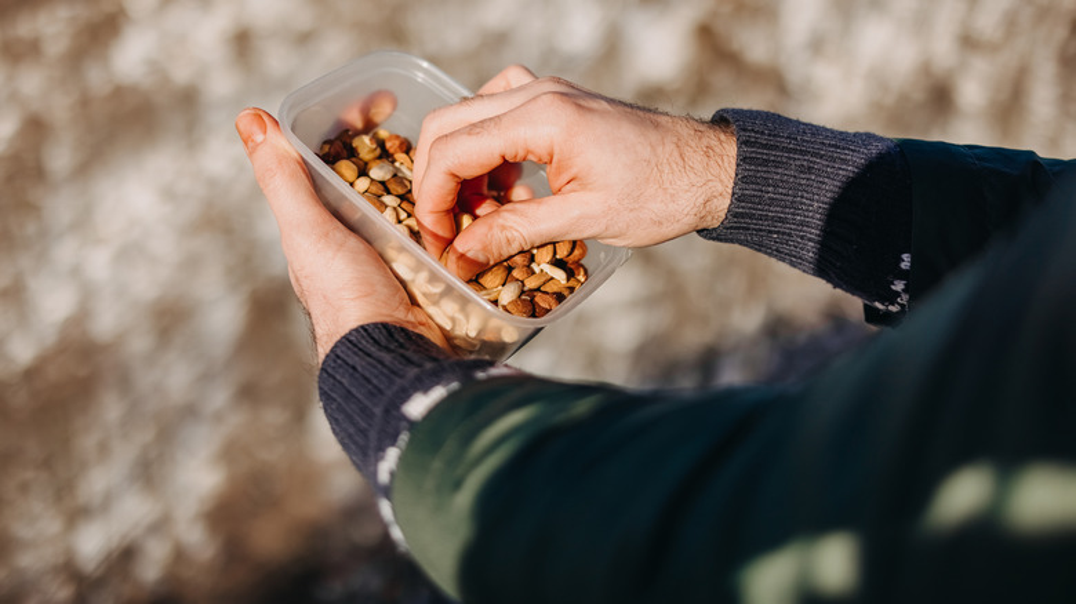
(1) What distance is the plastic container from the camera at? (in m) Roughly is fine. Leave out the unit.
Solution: 0.41
